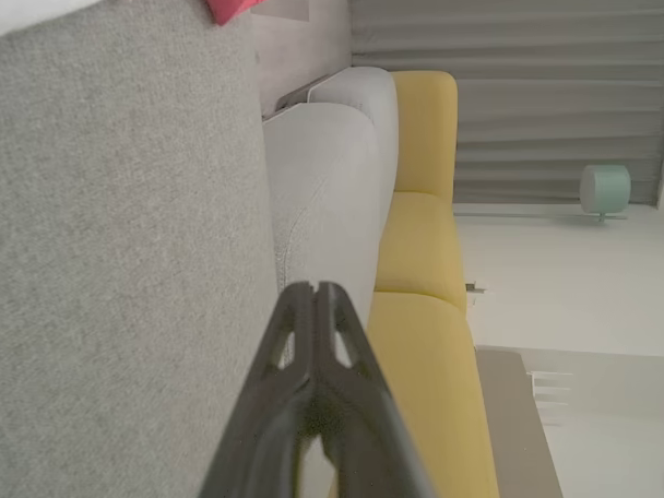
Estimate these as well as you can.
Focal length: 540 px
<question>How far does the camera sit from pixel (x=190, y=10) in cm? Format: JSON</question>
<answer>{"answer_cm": 23.9}</answer>
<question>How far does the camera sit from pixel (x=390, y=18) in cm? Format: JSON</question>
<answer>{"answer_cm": 351.2}</answer>
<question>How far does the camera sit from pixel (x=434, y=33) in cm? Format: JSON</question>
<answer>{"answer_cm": 351.5}</answer>
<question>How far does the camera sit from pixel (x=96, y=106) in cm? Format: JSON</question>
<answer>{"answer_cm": 16.9}</answer>
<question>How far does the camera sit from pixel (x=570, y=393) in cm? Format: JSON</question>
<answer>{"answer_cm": 207.9}</answer>
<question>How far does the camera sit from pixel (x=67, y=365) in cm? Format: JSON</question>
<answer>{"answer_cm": 15.8}</answer>
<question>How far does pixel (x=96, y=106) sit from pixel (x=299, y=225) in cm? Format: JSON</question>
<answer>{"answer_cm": 52.4}</answer>
